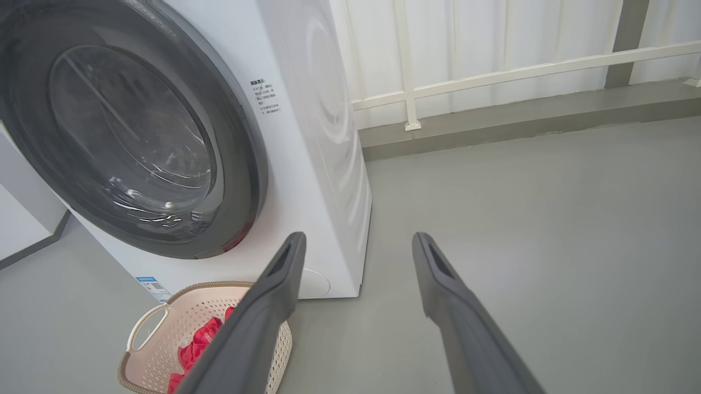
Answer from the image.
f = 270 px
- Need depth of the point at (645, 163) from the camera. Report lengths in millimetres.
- 838 millimetres
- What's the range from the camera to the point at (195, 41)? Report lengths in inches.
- 13.6 inches
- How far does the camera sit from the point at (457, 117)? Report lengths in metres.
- 1.329 metres
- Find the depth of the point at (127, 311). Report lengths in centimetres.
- 85.1 centimetres
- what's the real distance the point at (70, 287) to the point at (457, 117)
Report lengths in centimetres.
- 187.9 centimetres
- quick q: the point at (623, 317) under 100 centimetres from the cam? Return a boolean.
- True
